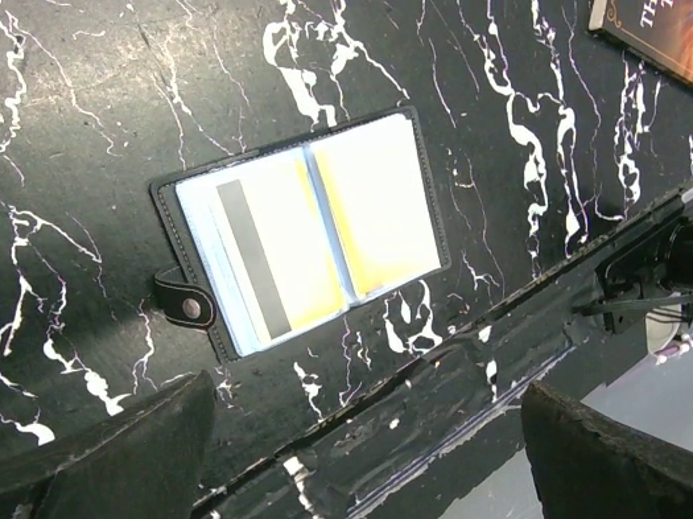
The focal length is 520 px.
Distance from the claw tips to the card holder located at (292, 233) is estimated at 0.151 meters.
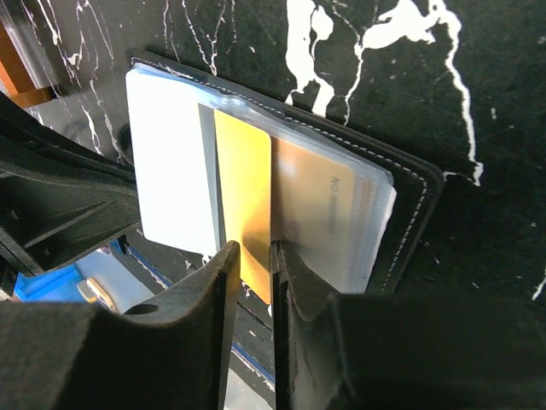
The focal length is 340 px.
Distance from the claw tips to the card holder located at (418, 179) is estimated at 0.075 meters.
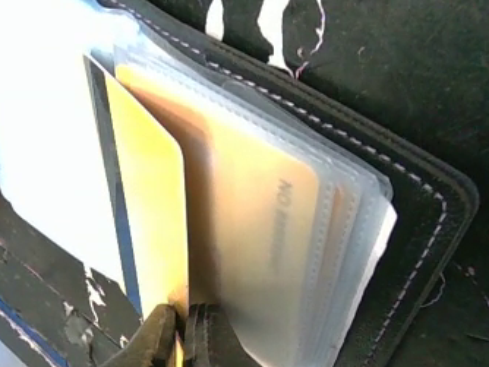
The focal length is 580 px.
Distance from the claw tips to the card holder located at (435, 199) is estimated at 0.074 meters.
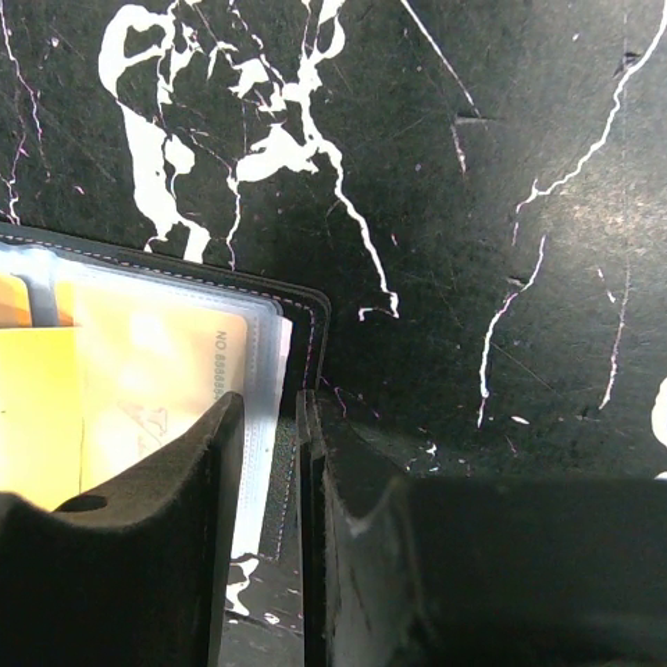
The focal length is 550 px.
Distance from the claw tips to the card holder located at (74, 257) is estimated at 0.065 meters.
